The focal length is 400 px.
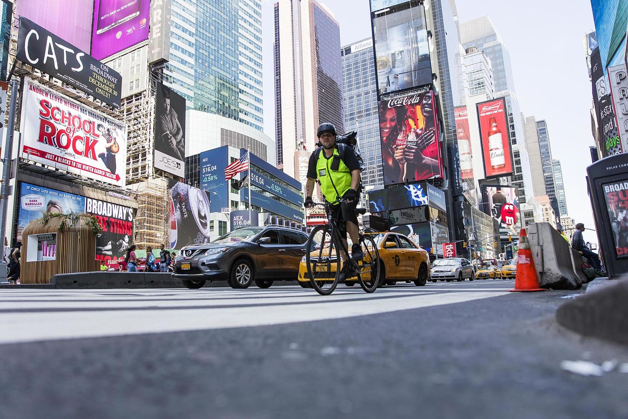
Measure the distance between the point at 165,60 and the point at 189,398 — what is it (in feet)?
204

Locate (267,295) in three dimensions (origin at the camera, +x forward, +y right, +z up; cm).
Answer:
(423, -50, -92)

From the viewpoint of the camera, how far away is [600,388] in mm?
702

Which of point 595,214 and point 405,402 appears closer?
point 405,402

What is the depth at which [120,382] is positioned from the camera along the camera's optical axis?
770 millimetres

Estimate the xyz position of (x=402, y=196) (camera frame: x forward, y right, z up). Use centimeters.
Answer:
(6212, 1382, 197)

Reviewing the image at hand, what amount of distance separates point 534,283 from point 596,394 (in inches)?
180

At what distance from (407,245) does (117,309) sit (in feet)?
29.1

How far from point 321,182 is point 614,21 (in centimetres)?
3264

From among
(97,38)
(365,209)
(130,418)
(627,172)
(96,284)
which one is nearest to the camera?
(130,418)

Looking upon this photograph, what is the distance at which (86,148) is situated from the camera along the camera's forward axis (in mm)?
32969

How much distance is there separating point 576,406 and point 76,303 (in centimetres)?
327

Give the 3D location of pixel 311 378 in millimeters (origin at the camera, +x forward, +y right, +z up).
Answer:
(791, -6, -337)

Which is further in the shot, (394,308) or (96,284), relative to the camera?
(96,284)

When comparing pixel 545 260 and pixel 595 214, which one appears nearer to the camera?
pixel 545 260

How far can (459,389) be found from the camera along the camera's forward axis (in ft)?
2.33

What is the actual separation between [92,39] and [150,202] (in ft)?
89.5

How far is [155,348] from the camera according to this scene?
1.09 metres

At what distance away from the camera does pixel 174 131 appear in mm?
51031

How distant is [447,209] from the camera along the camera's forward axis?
71000 millimetres

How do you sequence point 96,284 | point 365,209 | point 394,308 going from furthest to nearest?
point 96,284, point 365,209, point 394,308

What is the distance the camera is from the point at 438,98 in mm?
67688

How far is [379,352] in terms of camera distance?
3.40 ft
